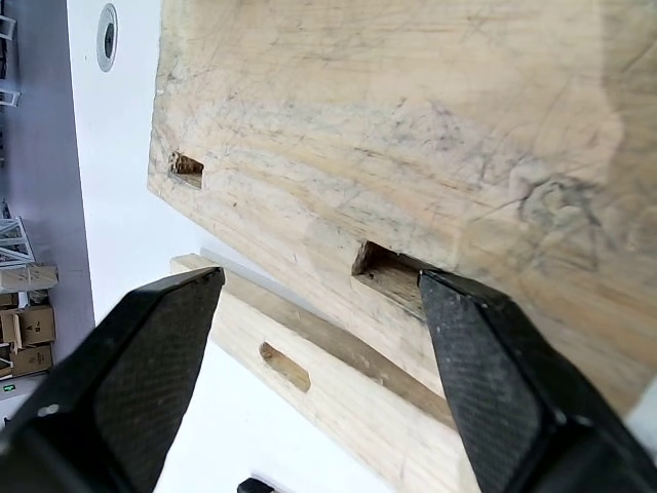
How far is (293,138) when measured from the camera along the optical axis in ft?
0.397

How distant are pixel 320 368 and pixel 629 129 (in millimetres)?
120

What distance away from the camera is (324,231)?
0.383 ft

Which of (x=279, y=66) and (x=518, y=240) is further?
(x=279, y=66)

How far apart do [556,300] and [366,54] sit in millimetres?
90

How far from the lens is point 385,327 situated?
0.351 feet

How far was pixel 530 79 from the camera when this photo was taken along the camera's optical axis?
7.7 cm

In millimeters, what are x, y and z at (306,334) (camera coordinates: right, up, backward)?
(-9, -32, -137)

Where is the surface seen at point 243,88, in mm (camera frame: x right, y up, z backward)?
(-37, 76, -136)

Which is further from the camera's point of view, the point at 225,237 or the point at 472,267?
the point at 225,237

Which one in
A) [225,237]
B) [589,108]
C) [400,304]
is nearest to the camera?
[589,108]

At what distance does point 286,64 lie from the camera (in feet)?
0.390

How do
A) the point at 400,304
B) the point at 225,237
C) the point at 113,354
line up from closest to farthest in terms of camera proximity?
the point at 113,354 < the point at 400,304 < the point at 225,237

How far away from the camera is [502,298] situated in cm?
6.6

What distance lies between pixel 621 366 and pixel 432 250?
5.1 cm

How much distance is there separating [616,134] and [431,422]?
93mm

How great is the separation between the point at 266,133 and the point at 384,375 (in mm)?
107

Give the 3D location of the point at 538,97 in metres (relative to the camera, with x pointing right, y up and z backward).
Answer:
(0.052, 0.041, -0.077)

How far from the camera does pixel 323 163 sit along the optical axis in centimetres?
11.3

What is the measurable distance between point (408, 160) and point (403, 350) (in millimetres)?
61

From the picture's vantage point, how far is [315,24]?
109 mm

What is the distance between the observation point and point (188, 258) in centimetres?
21.6

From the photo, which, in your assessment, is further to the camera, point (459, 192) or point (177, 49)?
point (177, 49)
